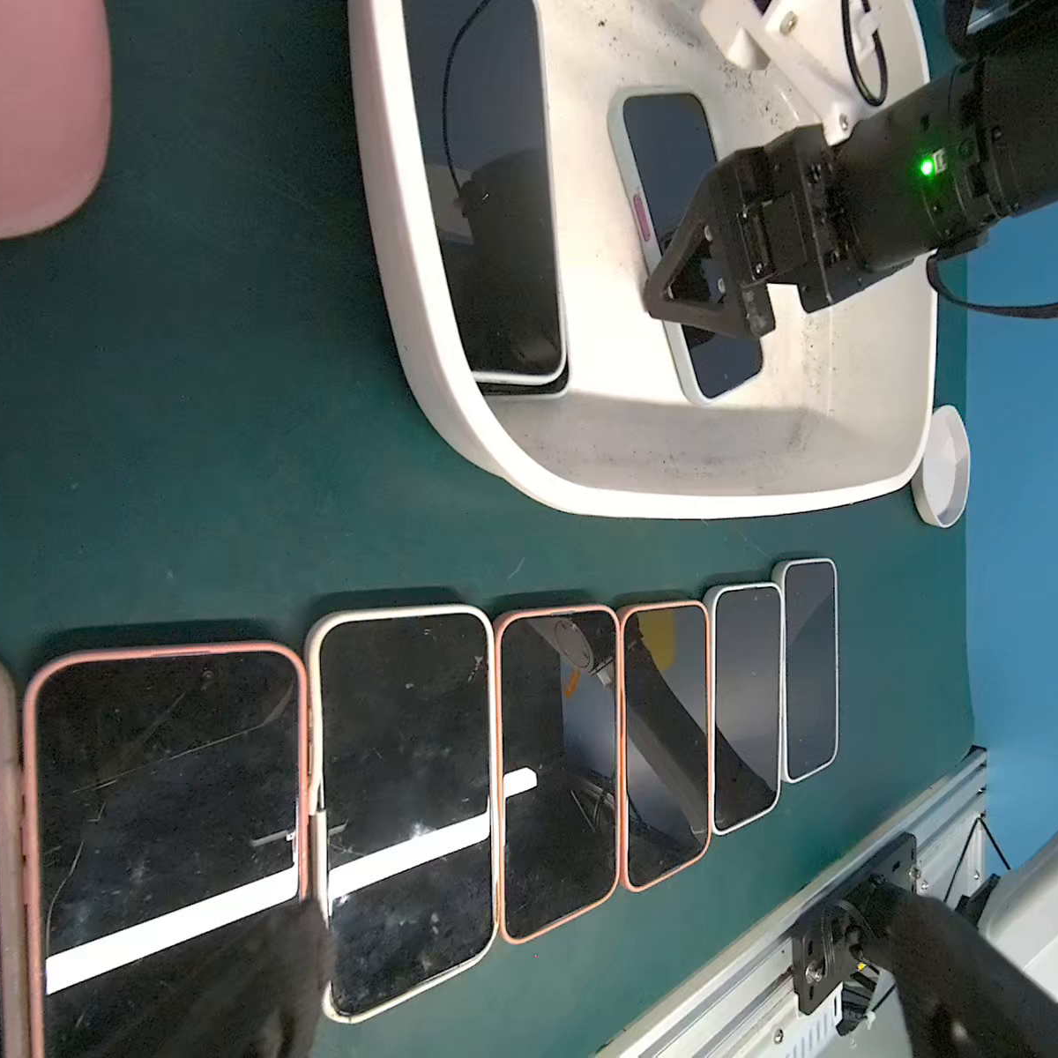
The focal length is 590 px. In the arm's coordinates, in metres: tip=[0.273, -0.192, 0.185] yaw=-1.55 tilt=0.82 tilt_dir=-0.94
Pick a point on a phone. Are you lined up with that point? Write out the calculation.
Phone: at (670, 137)
Spot straight below the gripper: (321, 696)
Offset right in the image ~ 0.178 m
Offset up in the image ~ 0.257 m
Image right, in the arm's axes = (cos(yaw), sin(yaw)) = (cos(-1.55), sin(-1.55)) = (0.021, -1.000)
Image up, in the arm's axes = (-sin(yaw), cos(yaw)) = (1.000, 0.021)
Move = offset right * image right + offset up * image up = 0.178 * (0.021, -1.000) + 0.257 * (1.000, 0.021) = (0.261, -0.173) m
Goal = tip + move = (0.273, -0.192) + (0.261, -0.173) = (0.534, -0.365) m
Distance to move = sqrt(0.261**2 + (-0.173)**2) = 0.313 m
Lined up (within 0.02 m)? 0.313 >= 0.02, so no
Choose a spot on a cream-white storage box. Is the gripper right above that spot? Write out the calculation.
Cream-white storage box: at (602, 495)
Spot straight below the gripper: (321, 696)
Offset right in the image ~ 0.074 m
Offset up in the image ~ 0.068 m
Image right, in the arm's axes = (cos(yaw), sin(yaw)) = (cos(-1.55), sin(-1.55)) = (0.021, -1.000)
Image up, in the arm's axes = (-sin(yaw), cos(yaw)) = (1.000, 0.021)
Move = offset right * image right + offset up * image up = 0.074 * (0.021, -1.000) + 0.068 * (1.000, 0.021) = (0.070, -0.073) m
Goal = tip + move = (0.273, -0.192) + (0.070, -0.073) = (0.343, -0.265) m
Distance to move = sqrt(0.070**2 + (-0.073)**2) = 0.101 m
Lined up (within 0.02 m)? 0.101 >= 0.02, so no
